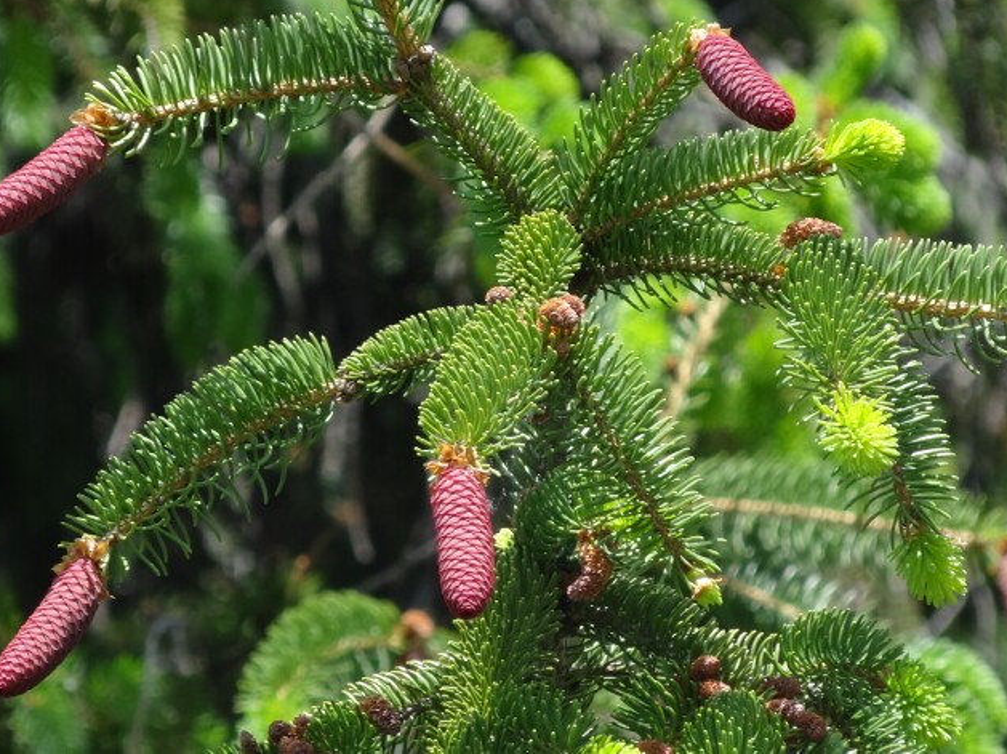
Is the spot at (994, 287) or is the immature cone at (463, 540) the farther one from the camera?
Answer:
spot at (994, 287)
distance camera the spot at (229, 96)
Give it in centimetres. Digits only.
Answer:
64.4
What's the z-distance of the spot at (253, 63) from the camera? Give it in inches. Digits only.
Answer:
25.4
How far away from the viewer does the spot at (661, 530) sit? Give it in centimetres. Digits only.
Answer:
63.4
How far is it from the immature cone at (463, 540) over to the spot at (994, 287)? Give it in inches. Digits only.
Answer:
7.9
